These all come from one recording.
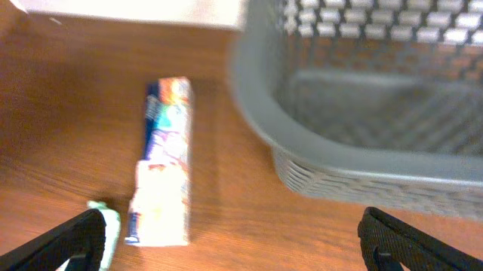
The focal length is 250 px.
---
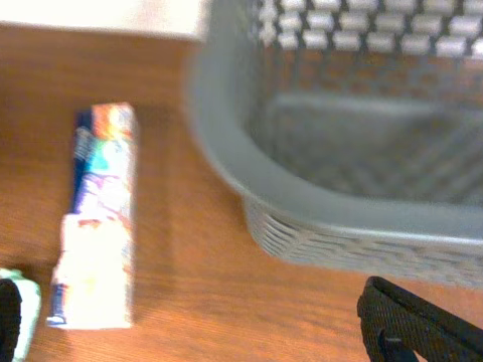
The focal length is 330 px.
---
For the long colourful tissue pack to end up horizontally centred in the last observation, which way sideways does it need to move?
Right.
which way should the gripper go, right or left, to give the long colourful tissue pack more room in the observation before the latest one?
Right.
